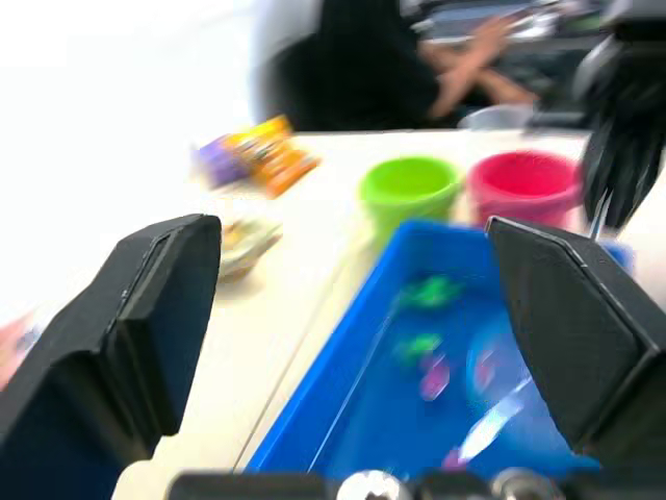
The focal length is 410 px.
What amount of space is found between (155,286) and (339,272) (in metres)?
0.454

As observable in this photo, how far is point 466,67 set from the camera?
988mm

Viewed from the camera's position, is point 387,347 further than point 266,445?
Yes

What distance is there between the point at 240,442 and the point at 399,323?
0.175 m

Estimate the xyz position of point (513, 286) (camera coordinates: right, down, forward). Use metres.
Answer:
(0.039, 0.008, 0.087)

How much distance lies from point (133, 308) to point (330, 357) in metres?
0.253

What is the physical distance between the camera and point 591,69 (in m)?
0.241

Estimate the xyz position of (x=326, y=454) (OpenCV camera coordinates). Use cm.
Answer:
(-0.4, 15.3, 30.1)

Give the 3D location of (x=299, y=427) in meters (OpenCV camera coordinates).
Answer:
(-0.022, 0.120, 0.271)

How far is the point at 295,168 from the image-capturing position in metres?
0.733

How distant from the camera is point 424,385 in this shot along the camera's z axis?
333mm

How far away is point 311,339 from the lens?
1.389 feet

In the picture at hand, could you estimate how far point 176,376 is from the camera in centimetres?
6.9

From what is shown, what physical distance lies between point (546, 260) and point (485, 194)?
36.1cm

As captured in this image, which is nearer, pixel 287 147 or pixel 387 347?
pixel 387 347

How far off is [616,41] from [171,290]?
0.269m

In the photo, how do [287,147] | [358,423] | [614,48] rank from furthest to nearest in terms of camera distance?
1. [287,147]
2. [358,423]
3. [614,48]

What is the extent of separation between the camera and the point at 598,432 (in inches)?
2.56

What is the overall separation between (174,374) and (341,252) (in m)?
0.482

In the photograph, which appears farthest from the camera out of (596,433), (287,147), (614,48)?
(287,147)

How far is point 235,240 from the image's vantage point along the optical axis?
53.3 centimetres

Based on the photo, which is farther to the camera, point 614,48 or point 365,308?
point 365,308

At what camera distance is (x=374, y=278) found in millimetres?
363
